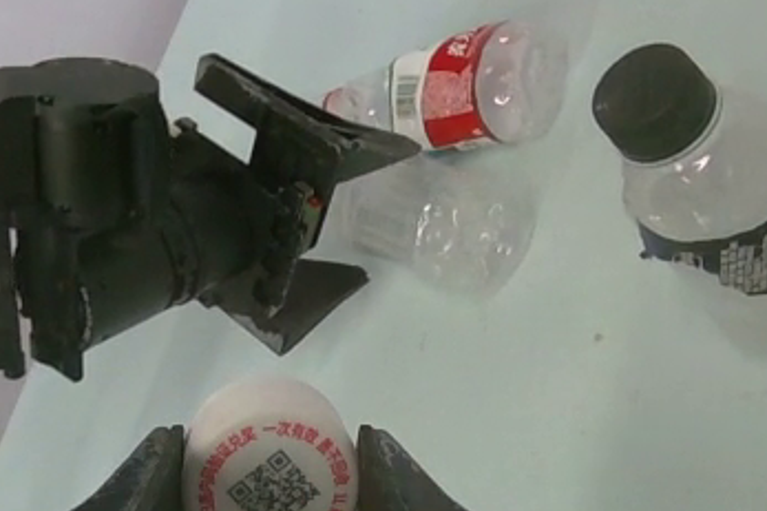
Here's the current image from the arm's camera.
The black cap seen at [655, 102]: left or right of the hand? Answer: Right.
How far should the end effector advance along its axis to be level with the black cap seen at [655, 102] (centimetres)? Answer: 12.5 cm.
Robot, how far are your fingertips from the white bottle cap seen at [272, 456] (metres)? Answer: 0.016 m.
